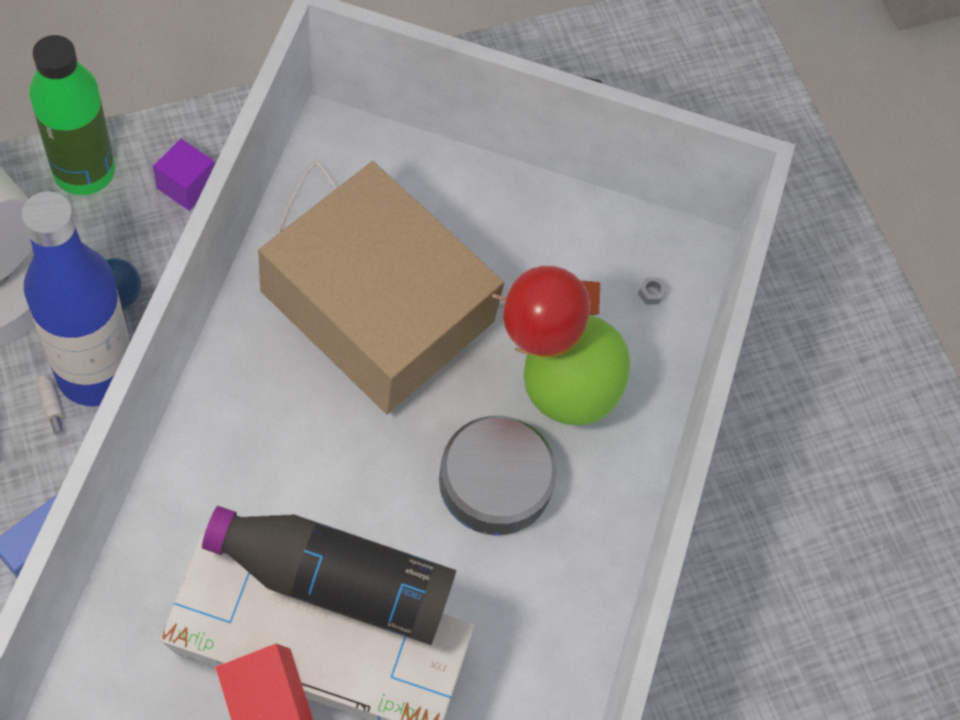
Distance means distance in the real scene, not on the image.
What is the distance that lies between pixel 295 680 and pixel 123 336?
284 millimetres

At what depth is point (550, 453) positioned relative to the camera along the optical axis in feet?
3.706

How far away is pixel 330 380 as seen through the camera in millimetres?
1176

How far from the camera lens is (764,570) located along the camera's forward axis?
1.144 m

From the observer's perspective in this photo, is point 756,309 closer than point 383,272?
No

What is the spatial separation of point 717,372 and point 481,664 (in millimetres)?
266

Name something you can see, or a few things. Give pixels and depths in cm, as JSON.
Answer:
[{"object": "box", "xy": [379, 285], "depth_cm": 111.6}, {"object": "bottle", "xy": [72, 302], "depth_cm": 101.7}]

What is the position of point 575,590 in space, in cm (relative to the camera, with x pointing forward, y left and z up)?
(112.1, -7.0, -16.8)

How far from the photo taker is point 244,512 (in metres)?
1.123

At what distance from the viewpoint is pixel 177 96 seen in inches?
89.76

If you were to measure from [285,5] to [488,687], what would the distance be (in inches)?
60.42

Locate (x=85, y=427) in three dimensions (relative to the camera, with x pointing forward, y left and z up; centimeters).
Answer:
(114.4, 29.4, -5.0)

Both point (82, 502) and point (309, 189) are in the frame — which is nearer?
point (82, 502)

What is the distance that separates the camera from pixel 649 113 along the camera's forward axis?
1.171m

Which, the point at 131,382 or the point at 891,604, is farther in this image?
the point at 891,604

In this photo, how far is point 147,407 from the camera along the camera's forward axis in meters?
1.097

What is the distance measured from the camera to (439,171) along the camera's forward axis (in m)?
1.267

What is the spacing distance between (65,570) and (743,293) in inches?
20.07
